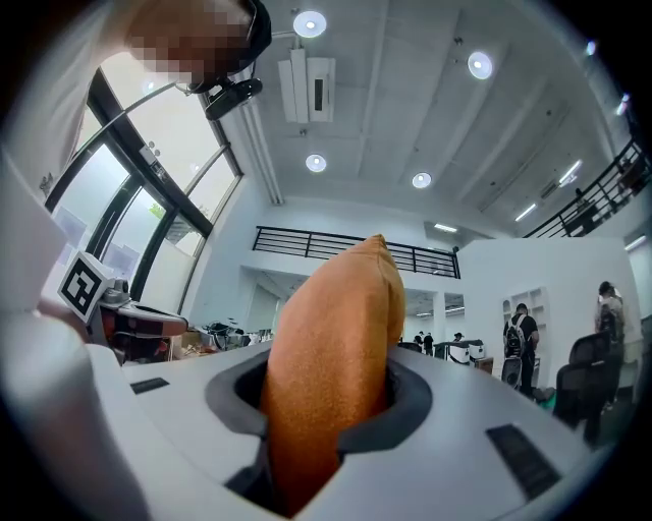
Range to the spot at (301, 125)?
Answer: 342 cm
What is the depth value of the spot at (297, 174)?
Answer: 495 cm
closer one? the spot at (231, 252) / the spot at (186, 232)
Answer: the spot at (186, 232)
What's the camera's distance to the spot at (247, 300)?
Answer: 441 cm
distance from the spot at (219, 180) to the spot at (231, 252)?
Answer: 173 cm
